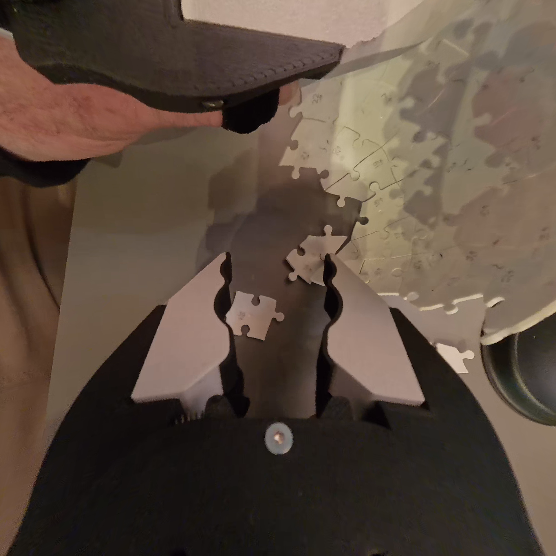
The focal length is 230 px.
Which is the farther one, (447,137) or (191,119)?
(447,137)

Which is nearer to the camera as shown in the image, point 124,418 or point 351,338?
point 124,418

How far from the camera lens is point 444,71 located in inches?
3.72

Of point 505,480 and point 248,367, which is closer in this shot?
point 505,480

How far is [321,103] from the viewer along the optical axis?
12.8cm

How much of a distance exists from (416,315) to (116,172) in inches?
8.87

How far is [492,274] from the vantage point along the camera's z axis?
0.305ft

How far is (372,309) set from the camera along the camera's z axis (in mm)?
90

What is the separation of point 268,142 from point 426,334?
0.171 metres

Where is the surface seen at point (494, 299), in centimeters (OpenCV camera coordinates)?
(8.1, 0.8, 8.7)

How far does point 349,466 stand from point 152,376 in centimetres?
5.4

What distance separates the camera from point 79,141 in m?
0.090

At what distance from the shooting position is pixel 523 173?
0.085 m

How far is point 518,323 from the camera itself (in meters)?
0.070

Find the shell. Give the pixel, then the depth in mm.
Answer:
(451, 180), 115 mm

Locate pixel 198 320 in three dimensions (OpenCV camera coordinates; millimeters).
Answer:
(-29, 15, 84)

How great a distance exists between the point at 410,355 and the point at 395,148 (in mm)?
119

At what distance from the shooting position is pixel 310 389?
0.149 metres
